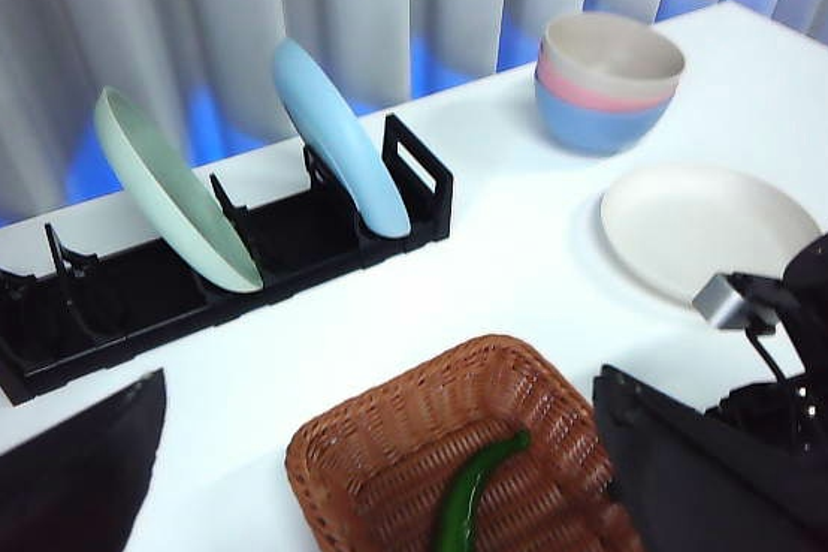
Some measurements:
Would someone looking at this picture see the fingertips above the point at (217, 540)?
Yes.
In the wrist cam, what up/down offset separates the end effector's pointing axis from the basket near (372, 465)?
Down: 24.1cm.
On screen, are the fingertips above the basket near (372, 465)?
Yes.
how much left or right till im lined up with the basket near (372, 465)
Left: 0.6cm.
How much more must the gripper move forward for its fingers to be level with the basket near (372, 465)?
28.8cm.
